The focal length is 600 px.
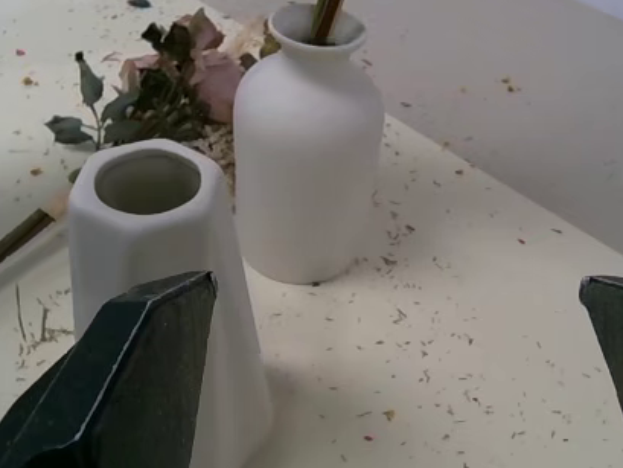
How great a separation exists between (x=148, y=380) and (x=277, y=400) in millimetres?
223

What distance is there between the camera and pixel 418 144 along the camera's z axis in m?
0.458

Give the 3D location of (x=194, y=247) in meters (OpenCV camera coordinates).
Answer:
(-0.032, 0.004, 0.170)

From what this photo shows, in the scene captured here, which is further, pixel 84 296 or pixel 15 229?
pixel 15 229

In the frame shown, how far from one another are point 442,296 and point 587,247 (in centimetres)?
12.0

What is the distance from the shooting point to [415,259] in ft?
1.208

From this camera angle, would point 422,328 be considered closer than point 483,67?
Yes

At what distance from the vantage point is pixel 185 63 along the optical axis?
1.282 feet

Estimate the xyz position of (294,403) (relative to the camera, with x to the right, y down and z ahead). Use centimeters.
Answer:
(-0.8, 8.1, 28.9)

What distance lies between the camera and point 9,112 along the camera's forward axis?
1.428 ft

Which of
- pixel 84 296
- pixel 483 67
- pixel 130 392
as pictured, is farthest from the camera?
pixel 483 67

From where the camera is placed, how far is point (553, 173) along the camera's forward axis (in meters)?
0.451

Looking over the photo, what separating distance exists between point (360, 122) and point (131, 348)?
22.5 centimetres

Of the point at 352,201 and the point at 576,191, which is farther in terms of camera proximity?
the point at 576,191

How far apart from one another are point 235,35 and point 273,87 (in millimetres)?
307

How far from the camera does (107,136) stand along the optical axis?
38.4 cm

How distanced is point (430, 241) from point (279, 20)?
171 mm

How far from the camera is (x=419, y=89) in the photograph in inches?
20.53

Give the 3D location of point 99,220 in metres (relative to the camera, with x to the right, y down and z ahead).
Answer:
(-0.055, -0.004, 0.161)

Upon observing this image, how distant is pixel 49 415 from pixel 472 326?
29.7 centimetres

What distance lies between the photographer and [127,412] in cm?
6.8

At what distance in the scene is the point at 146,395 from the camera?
7.3 cm

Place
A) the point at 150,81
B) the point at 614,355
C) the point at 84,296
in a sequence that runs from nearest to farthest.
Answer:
the point at 614,355, the point at 84,296, the point at 150,81
